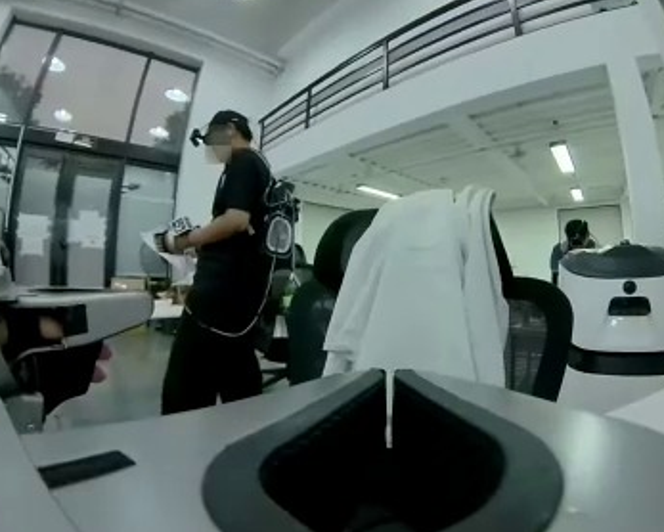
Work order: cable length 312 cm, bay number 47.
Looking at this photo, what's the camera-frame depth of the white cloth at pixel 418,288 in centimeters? Depth: 39 cm.
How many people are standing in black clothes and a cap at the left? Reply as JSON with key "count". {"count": 1}
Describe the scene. This is a bright indoor workspace with tall windows on the left and a railed upper level. A person in black clothes and a cap stands wearing gear on their back, near an office chair with a white cloth draped over it. A white machine with a dark top is on the right, with another person partly visible behind it.
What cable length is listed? 312 cm
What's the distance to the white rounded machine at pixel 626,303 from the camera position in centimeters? It's 75 cm away.
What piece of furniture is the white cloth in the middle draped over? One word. Chair
